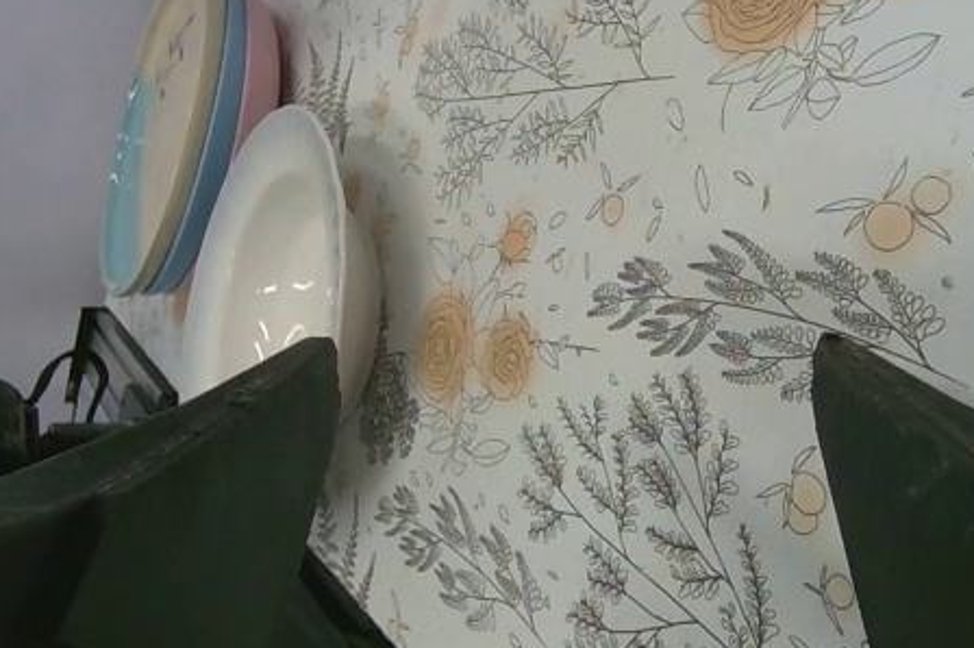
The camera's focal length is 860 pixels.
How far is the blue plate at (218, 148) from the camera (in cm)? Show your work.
Actual span ~ 16.4 cm
Edges: (173, 289), (243, 2)
Span in the image = sqrt((243 - 173)**2 + (289 - 2)**2) = 295 px
Distance = focal length * actual span / span in the image = 860 * 16.4 / 295 = 47.8 cm
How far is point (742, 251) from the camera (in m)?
0.208
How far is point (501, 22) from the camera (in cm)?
31.2
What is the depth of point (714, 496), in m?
0.203
